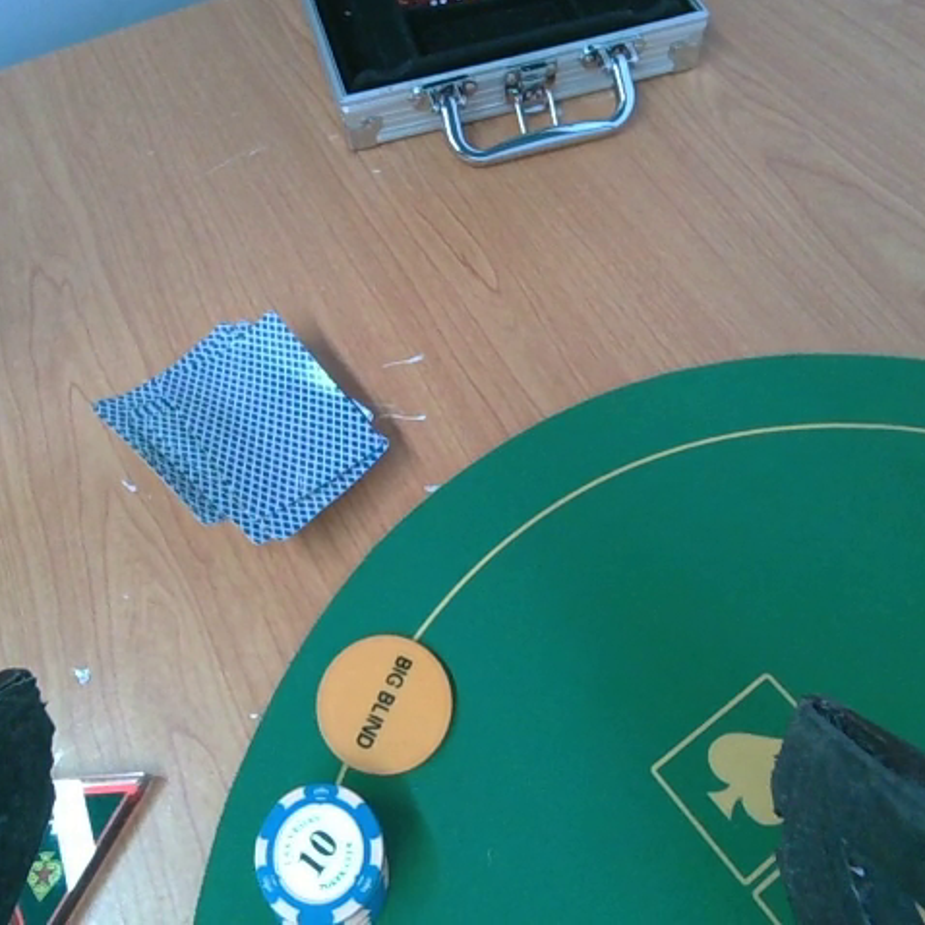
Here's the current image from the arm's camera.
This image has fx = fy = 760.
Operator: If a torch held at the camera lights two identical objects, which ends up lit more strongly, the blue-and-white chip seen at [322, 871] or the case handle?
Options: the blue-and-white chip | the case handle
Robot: the blue-and-white chip
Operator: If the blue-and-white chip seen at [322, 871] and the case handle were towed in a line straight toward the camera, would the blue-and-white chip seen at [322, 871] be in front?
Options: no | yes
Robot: yes
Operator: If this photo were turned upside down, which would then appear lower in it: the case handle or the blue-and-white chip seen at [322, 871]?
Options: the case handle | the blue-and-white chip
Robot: the case handle
